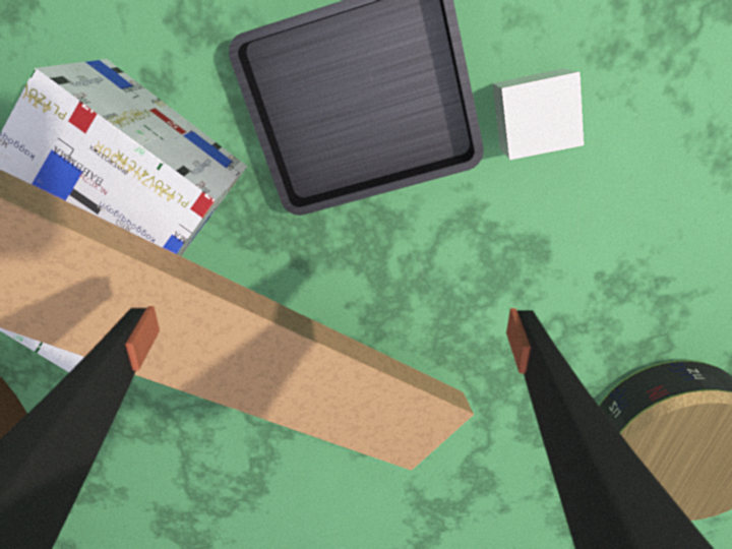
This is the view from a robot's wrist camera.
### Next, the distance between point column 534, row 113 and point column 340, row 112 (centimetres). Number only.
8.3

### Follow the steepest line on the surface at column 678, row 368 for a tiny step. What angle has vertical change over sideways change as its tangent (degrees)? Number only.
90

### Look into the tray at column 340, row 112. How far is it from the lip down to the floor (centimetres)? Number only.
1.6

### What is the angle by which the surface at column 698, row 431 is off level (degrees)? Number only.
0

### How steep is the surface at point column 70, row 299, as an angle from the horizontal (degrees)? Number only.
19

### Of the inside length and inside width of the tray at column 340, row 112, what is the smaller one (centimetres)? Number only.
7.1

